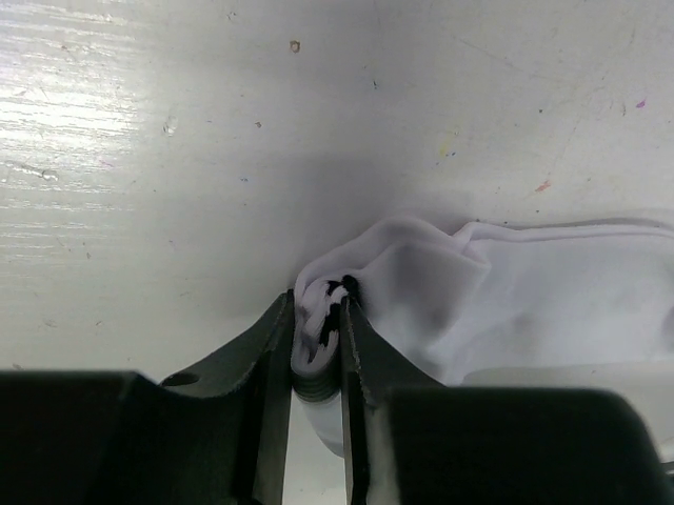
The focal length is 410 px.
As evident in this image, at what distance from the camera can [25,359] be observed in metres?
0.143

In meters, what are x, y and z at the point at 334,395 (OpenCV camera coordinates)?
(0.000, 0.049, 0.144)

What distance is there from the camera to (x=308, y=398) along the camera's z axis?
0.462 ft

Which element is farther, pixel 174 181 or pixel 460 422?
pixel 174 181

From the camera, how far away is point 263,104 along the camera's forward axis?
0.114 meters

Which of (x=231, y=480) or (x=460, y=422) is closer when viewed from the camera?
(x=460, y=422)

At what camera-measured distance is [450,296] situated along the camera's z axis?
17.1cm

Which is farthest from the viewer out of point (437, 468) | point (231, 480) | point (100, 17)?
point (100, 17)

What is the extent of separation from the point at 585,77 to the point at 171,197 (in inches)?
5.37

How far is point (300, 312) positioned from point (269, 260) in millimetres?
23

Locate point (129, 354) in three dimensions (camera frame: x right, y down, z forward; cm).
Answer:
(-7.7, 3.7, 15.3)

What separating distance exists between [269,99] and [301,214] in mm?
38

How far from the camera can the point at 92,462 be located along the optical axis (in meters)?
0.030

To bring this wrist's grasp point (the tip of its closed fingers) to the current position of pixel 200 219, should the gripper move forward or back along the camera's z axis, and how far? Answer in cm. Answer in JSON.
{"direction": "back", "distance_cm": 2.0}

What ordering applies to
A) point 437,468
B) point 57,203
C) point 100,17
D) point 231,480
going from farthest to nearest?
point 57,203 → point 100,17 → point 231,480 → point 437,468

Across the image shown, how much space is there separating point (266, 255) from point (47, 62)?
0.078 meters

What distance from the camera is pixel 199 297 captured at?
0.146 m

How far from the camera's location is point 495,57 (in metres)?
0.122

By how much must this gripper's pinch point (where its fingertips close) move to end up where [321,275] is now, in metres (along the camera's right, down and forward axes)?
(0.001, -0.010, 0.004)

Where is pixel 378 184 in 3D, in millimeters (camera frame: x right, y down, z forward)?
(14, -23, 137)

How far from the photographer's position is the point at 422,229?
0.492 ft

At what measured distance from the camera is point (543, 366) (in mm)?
226

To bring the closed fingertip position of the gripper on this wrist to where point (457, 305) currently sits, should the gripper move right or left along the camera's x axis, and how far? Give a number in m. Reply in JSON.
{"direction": "right", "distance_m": 0.058}

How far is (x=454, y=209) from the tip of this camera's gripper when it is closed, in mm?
60

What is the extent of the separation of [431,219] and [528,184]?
39 millimetres

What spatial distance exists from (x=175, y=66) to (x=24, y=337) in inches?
4.14
